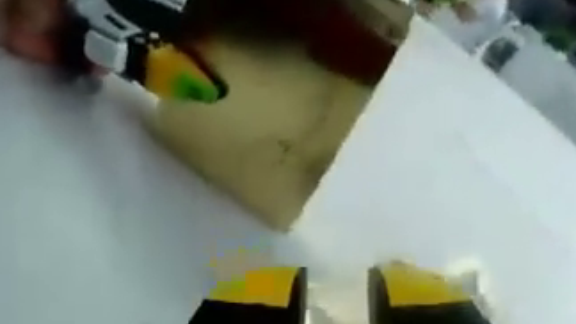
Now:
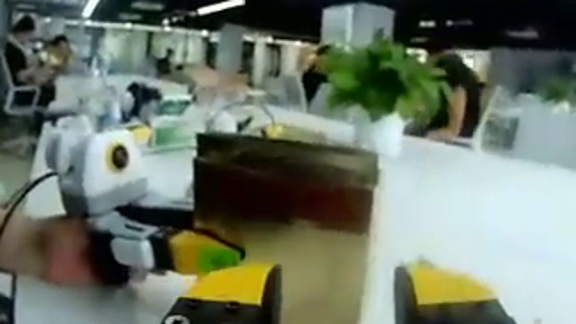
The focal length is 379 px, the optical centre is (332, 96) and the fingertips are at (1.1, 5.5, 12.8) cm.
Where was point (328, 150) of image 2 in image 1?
out of view
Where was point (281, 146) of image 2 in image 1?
out of view
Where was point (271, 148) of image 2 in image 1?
out of view
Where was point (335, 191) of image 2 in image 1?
[360, 32]
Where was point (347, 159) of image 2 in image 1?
[384, 3]
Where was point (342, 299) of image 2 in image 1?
[314, 151]
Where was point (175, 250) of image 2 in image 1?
[150, 62]
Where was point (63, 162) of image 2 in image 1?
out of view
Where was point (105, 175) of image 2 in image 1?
out of view
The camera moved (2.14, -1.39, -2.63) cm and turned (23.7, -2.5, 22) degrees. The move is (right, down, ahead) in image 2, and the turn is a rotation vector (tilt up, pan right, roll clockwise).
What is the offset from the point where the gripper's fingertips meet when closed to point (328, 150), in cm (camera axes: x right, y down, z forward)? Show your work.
Same point in image 1: out of view, so can't triangulate
Depth ≈ 21.9 cm
Right of the camera = (x − centre x) × depth ÷ focal length = (328 − 332) × 21.9 ÷ 379 = -0.2 cm
Down from the camera = (y − centre y) × depth ÷ focal length = (150 − 96) × 21.9 ÷ 379 = 3.1 cm
From the fingertips = (right, down, depth) − fingertips = (-0.2, 3.1, 21.9) − (1.1, 5.5, 12.8) = (-1.3, -2.4, 9.1) cm
Between the fingers? no
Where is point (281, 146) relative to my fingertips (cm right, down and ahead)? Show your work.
Same point in image 1: out of view, so can't triangulate
Depth ≈ 22.6 cm
Right of the camera = (x − centre x) × depth ÷ focal length = (281 − 332) × 22.6 ÷ 379 = -3.0 cm
Down from the camera = (y − centre y) × depth ÷ focal length = (146 − 96) × 22.6 ÷ 379 = 3.0 cm
From the fingertips = (right, down, depth) − fingertips = (-3.0, 3.0, 22.6) − (1.1, 5.5, 12.8) = (-4.1, -2.5, 9.8) cm
Between the fingers? no
